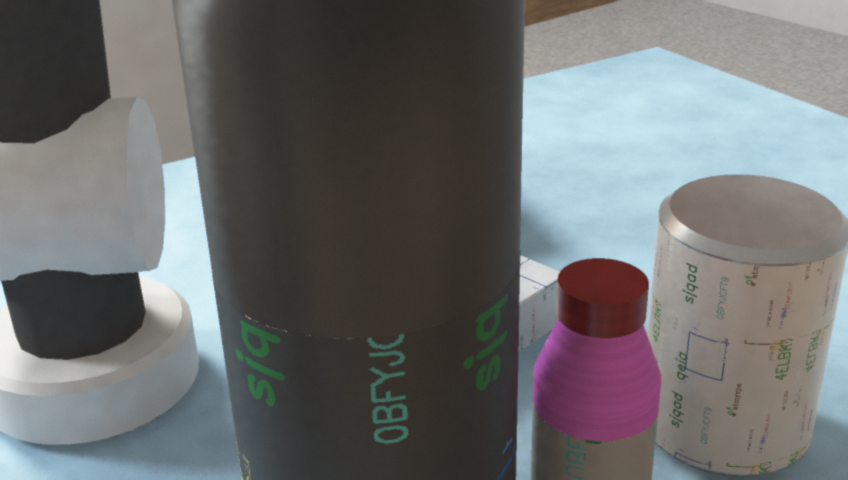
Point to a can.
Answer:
[743,319]

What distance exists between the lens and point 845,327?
528mm

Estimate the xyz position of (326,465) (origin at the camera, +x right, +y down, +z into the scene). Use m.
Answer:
(-0.026, 0.061, 0.277)

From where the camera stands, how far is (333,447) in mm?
273

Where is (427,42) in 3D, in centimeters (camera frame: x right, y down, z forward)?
(0.1, -4.3, 22.4)

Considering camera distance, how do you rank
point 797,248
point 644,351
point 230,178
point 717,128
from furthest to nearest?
point 717,128 → point 797,248 → point 644,351 → point 230,178

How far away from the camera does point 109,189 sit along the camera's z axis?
0.417m

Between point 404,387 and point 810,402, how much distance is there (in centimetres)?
22.8

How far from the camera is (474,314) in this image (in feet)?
0.871

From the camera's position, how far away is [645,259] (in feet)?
1.955

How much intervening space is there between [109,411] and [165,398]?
0.091ft

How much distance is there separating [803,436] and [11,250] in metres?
0.339

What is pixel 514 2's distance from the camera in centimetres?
24.1

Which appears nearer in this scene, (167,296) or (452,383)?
(452,383)

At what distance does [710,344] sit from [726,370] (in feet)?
0.041

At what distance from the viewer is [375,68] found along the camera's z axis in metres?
0.223

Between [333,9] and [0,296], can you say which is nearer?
[333,9]

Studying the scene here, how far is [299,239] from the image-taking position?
0.244 meters
